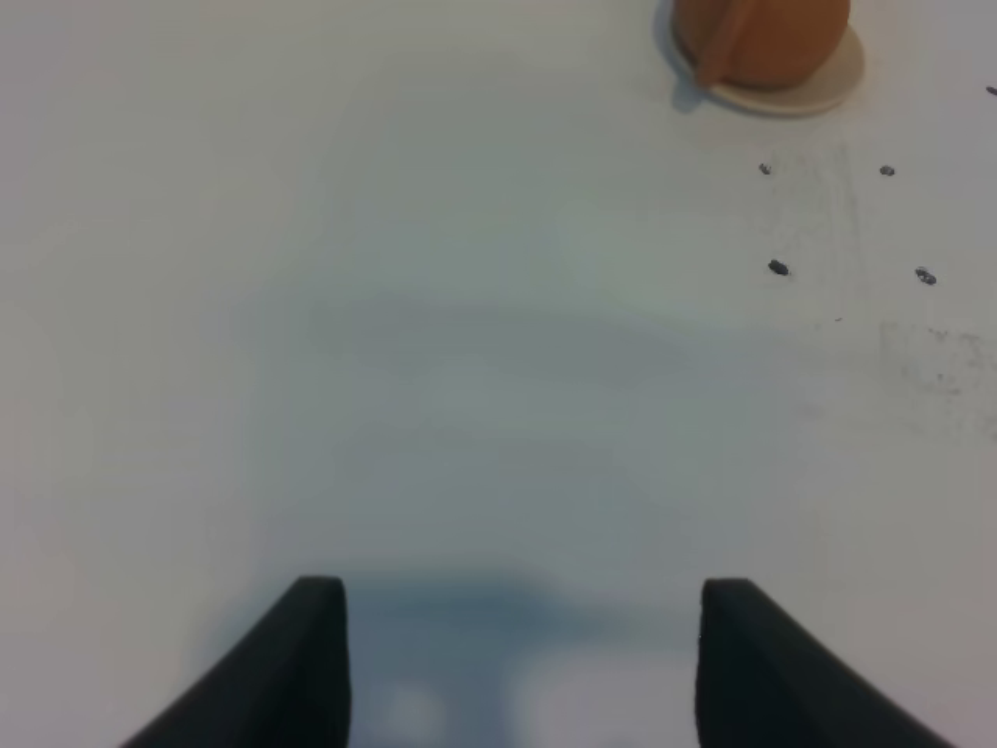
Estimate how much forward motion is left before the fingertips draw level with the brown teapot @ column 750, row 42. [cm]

39.0 centimeters.

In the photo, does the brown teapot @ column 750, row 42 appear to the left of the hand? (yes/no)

No

